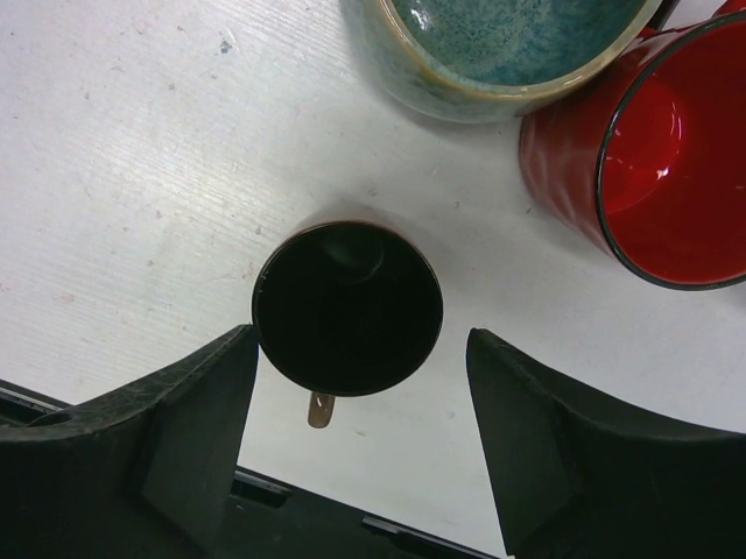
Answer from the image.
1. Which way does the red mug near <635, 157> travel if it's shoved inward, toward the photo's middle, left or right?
Left
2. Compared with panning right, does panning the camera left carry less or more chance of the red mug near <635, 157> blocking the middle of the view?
Less
